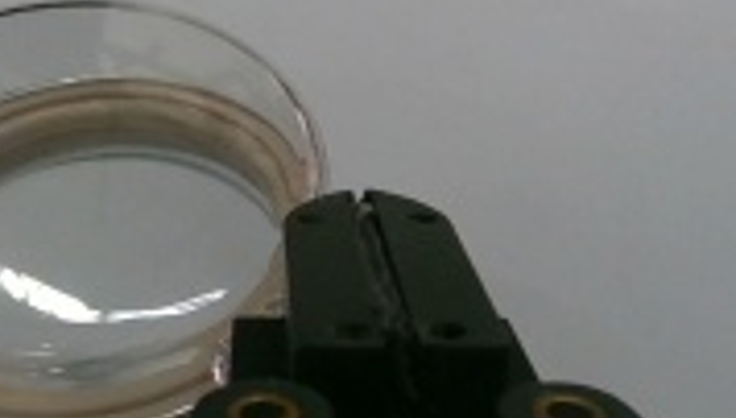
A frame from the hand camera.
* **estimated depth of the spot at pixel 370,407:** 8.1 centimetres
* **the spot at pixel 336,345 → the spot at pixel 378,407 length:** 0.7 centimetres
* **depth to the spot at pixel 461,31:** 36.2 centimetres
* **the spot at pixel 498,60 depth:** 34.7 centimetres
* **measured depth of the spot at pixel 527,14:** 37.2 centimetres
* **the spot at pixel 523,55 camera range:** 35.1 centimetres
